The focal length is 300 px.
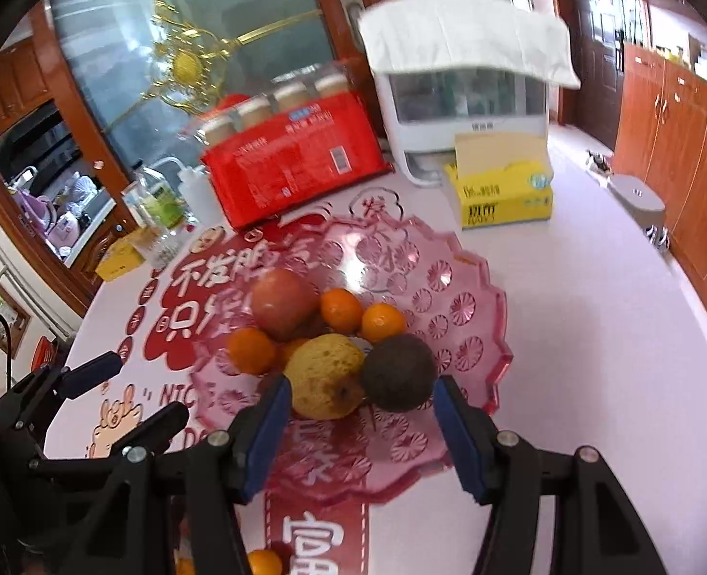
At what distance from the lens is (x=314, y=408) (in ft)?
0.67

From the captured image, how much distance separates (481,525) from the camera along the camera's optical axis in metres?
0.16

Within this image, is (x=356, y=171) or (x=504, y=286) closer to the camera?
(x=504, y=286)

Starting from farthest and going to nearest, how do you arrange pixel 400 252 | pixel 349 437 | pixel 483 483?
pixel 400 252
pixel 349 437
pixel 483 483

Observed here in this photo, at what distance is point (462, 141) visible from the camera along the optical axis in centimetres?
34.4

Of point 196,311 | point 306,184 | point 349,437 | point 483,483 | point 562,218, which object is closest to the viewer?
point 483,483

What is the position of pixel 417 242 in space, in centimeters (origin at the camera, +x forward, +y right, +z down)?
(28.7, 6.3, -4.5)

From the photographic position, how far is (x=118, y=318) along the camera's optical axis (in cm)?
46.0

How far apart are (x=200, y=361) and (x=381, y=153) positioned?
0.42 metres

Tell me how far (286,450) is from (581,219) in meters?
0.47

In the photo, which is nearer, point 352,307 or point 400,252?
point 352,307

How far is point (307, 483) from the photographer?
0.16 metres

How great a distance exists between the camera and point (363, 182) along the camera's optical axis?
495 millimetres

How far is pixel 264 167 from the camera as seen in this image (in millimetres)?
429

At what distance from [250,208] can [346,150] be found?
7.22 inches

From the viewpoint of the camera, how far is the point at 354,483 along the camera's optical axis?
0.513 feet

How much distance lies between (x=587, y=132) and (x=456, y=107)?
9.581 ft

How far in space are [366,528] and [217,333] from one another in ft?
0.74

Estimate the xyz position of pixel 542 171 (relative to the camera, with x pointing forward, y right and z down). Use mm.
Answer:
(301, 240, -152)

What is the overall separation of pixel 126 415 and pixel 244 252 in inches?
12.57

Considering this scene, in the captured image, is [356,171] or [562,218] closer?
[562,218]

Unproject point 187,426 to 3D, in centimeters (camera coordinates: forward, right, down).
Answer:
(27.5, -19.3, 15.7)

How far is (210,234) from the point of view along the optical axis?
53.3cm
